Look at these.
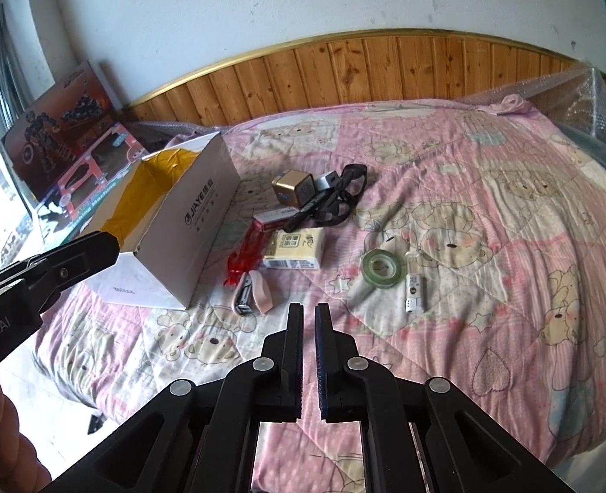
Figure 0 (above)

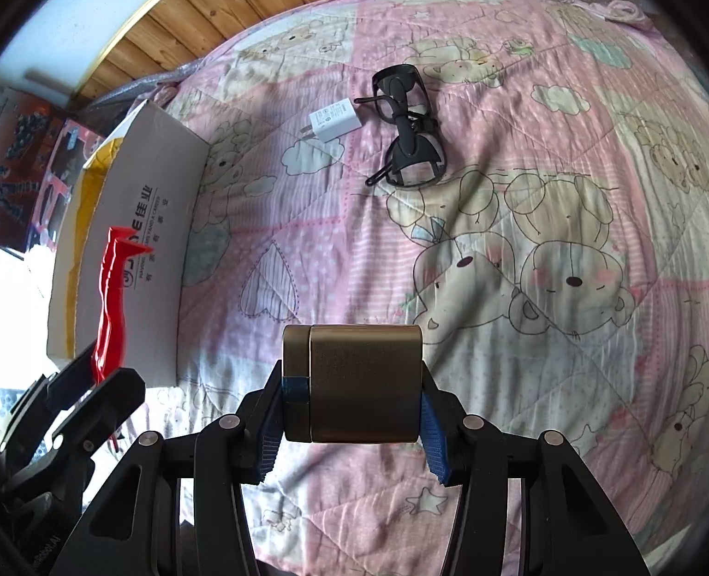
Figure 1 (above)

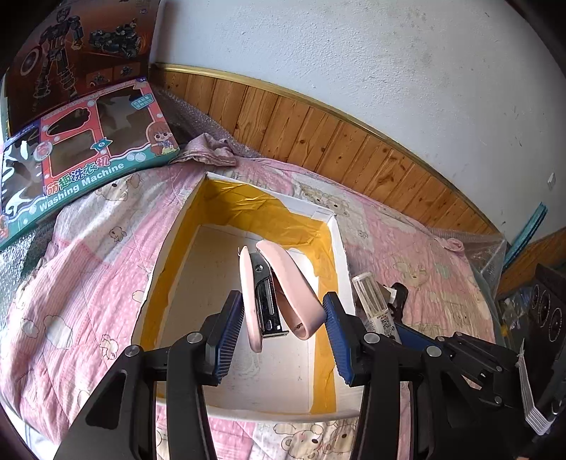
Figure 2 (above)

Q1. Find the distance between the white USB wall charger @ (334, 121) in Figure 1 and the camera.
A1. 22.7 cm

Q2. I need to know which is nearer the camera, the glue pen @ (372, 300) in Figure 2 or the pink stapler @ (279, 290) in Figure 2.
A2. The pink stapler

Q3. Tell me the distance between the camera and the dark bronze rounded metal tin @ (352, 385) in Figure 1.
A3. 9.7 cm

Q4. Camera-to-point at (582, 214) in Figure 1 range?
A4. 15.9 cm

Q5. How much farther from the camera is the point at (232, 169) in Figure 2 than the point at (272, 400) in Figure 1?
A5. 46.5 cm

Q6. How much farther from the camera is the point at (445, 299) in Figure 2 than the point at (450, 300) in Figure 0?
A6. 26.1 cm

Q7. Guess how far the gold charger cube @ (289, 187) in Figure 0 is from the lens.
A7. 40.8 cm

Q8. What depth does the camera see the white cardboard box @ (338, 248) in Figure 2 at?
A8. 31.3 cm

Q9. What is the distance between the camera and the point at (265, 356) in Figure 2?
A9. 28.3 cm

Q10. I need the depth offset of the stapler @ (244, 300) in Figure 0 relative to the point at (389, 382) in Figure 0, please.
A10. 25.3 cm

